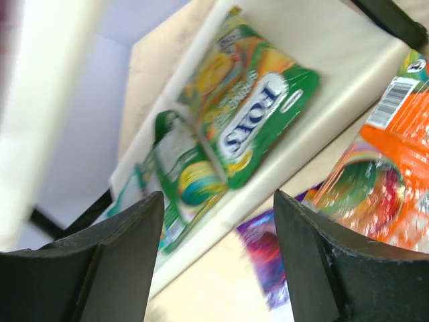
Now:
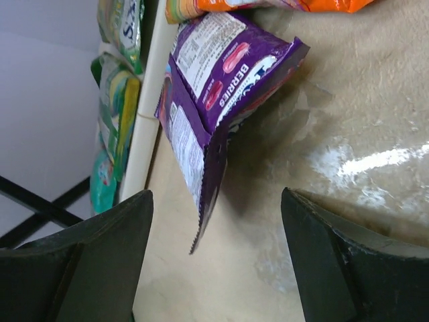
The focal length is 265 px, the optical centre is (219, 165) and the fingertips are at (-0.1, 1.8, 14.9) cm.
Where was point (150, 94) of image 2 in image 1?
[239, 209]
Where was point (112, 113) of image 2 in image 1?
[182, 196]
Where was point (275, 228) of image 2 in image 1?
out of view
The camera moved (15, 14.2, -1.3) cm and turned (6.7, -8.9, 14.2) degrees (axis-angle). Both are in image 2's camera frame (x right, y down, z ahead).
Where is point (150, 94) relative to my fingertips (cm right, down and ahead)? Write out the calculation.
Same point in image 1: (239, 209)
Lens distortion: small
Corrected for the turn = (239, 209) rotated by (-6.7, 8.9, -14.2) degrees = (297, 231)
Disparity in x = 297 - 150 = 147 px
Pixels from centre = 297 - 219 = 78 px
Depth = (focal length * move right - pixels from centre * move ahead) / disparity = (265 * 15 - 78 * (-1.3)) / 147 = (3975 - (-101.4)) / 147 = 4076.4 / 147 = 27.7 cm
Right of the camera = (x - centre x) * depth / focal length = (150 - 219) * 27.7 / 265 = -7.2 cm
Down from the camera = (y - centre y) * depth / focal length = (94 - 165) * 27.7 / 265 = -7.4 cm
From the fingertips = (right, down, depth) - fingertips = (-7.2, -7.4, 27.7) - (-0.1, 1.8, 14.9) = (-7.1, -9.2, 12.8) cm
Would the fingertips close on that exact spot? no
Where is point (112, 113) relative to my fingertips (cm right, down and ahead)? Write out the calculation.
Same point in image 1: (182, 196)
Lens distortion: small
Corrected for the turn = (182, 196) rotated by (-6.7, 8.9, -14.2) degrees = (235, 231)
Disparity in x = 235 - 112 = 123 px
Pixels from centre = 235 - 219 = 16 px
Depth = (focal length * move right - pixels from centre * move ahead) / disparity = (265 * 15 - 16 * (-1.3)) / 123 = (3975 - (-20.8)) / 123 = 3995.8 / 123 = 32.5 cm
Right of the camera: about -13.3 cm
Down from the camera: about -6.4 cm
From the fingertips = (right, down, depth) - fingertips = (-13.3, -6.4, 32.5) - (-0.1, 1.8, 14.9) = (-13.2, -8.2, 17.6) cm
Would the fingertips close on that exact spot? no
